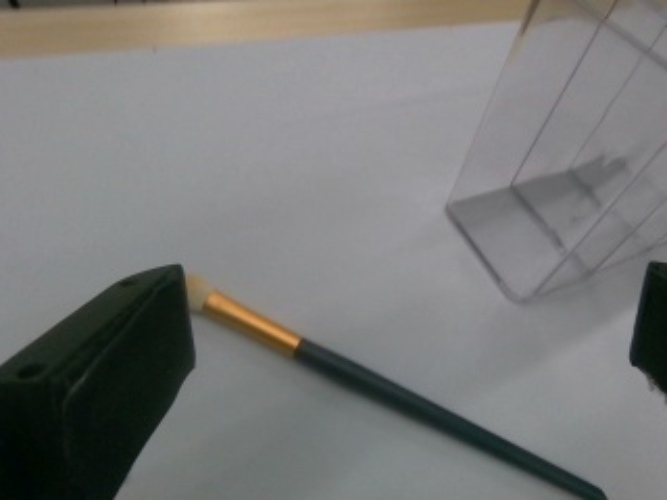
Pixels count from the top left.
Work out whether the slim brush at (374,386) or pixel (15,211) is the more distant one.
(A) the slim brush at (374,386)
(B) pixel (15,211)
B
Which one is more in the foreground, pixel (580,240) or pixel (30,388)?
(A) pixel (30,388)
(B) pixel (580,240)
A
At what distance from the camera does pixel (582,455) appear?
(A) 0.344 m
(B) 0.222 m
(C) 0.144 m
C
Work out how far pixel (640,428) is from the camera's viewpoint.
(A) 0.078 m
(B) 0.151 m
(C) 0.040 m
B
